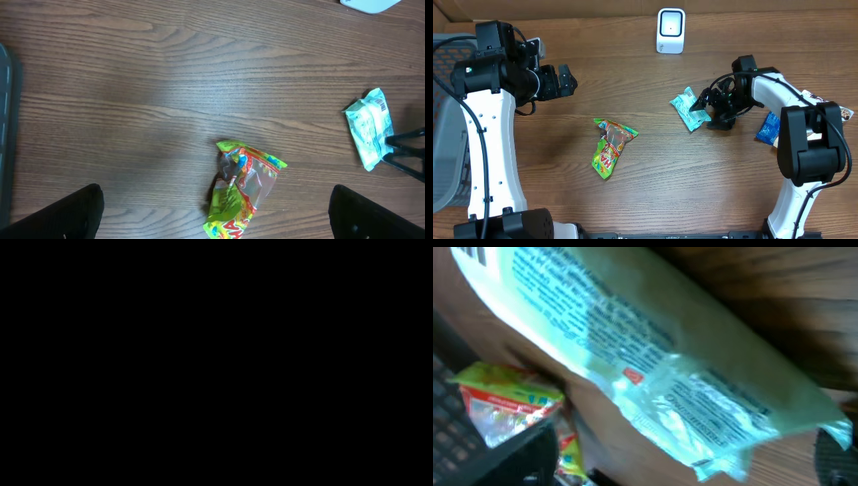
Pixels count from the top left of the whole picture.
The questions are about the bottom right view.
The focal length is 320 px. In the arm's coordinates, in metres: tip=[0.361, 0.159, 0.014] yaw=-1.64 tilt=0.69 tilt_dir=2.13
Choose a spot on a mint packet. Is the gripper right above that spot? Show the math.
Mint packet: at (600, 321)
Where the gripper would land: (728, 376)
Gap right in the image ~ -0.022 m
Gap up in the image ~ 0.040 m
Image right, in the arm's axes = (cos(yaw), sin(yaw)) = (cos(-1.64), sin(-1.64)) = (-0.069, -0.998)
Image up, in the arm's axes = (-sin(yaw), cos(yaw)) = (0.998, -0.069)
Move = gap right * image right + gap up * image up = -0.022 * (-0.069, -0.998) + 0.040 * (0.998, -0.069) = (0.041, 0.019) m
Target = tip + move = (0.361, 0.159) + (0.041, 0.019) = (0.402, 0.178) m
Distance to move = sqrt(0.041**2 + 0.019**2) = 0.045 m
Lined up (within 0.02 m)? 0.045 >= 0.02, so no
